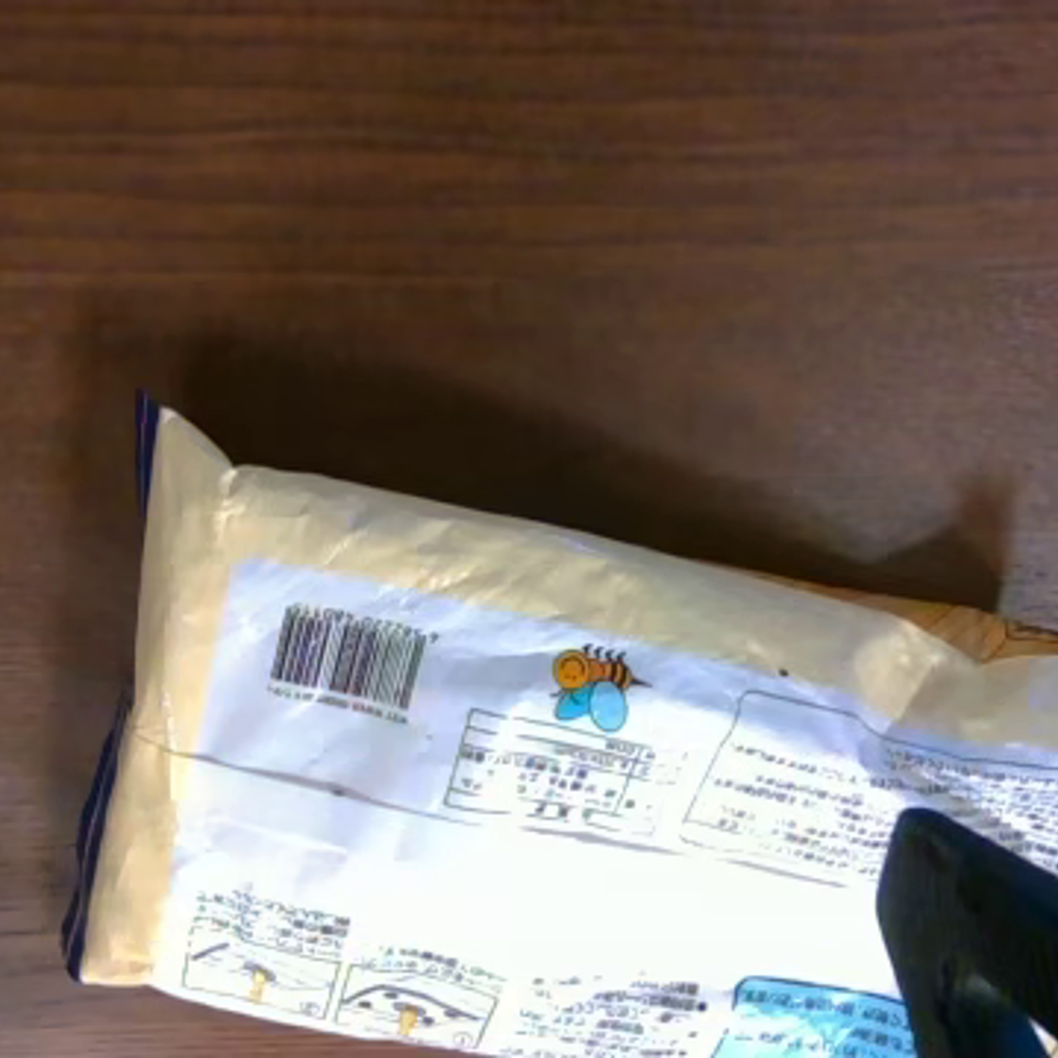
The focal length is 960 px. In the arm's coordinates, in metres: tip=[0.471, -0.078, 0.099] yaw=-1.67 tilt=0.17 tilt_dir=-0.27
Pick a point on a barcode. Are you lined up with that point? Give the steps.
Barcode: pixel (348, 656)
Going straight down, the gripper lands at: (404, 612)
Offset right in the image ~ -0.009 m
Offset up in the image ~ -0.008 m
Image right, in the arm's axes = (cos(yaw), sin(yaw)) = (cos(-1.67), sin(-1.67)) = (-0.099, -0.995)
Image up, in the arm's axes = (-sin(yaw), cos(yaw)) = (0.995, -0.099)
Move = offset right * image right + offset up * image up = -0.009 * (-0.099, -0.995) + (-0.008) * (0.995, -0.099) = (-0.007, 0.010) m
Target = tip + move = (0.471, -0.078) + (-0.007, 0.010) = (0.464, -0.068) m
Length of the move = sqrt((-0.007)**2 + 0.010**2) = 0.012 m
Lined up (within 0.02 m)? 0.012 < 0.02, so yes
